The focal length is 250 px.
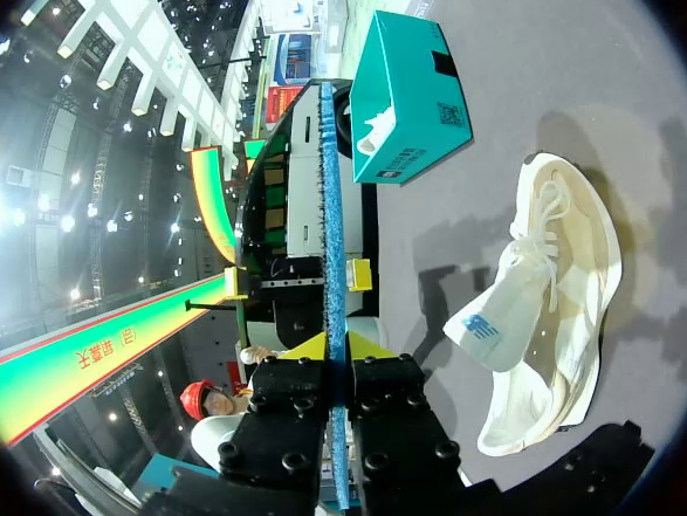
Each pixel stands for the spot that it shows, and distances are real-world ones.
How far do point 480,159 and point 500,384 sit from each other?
0.32m

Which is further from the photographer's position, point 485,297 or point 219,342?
point 219,342

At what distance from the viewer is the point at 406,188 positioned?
0.65 metres

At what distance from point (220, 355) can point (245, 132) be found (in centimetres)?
653.7

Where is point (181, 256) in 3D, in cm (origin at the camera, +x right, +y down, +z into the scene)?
(-456.2, 2.7, 597.4)

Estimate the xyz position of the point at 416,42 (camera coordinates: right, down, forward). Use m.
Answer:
(0.136, -0.386, 0.308)

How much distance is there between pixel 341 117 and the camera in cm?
254.3

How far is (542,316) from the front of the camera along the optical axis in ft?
0.42

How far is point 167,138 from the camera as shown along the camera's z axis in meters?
4.83

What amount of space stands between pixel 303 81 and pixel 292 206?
5422mm

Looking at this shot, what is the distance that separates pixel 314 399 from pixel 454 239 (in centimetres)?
42.6

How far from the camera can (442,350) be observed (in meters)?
0.47

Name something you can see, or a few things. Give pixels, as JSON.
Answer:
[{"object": "shoe", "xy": [556, 290]}, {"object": "insole", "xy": [329, 208]}]

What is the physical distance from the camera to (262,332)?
2650 mm

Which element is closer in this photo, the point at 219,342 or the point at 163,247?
the point at 163,247

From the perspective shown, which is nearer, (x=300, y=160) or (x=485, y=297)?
(x=485, y=297)

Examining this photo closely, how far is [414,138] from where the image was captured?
358 mm

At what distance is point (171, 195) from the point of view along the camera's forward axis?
5.36 metres
